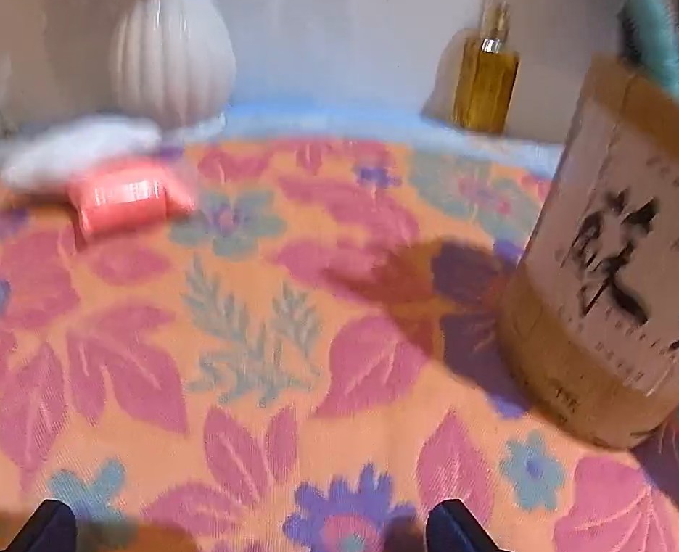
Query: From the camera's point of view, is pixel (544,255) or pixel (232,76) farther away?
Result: Pixel (232,76)
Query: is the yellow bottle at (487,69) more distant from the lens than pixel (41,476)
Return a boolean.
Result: True
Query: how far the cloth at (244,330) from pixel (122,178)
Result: 107 millimetres
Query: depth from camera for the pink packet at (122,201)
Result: 195 millimetres
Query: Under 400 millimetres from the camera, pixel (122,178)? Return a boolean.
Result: True
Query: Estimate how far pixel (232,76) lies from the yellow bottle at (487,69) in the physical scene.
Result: 227 millimetres
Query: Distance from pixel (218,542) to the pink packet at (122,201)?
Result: 161 millimetres
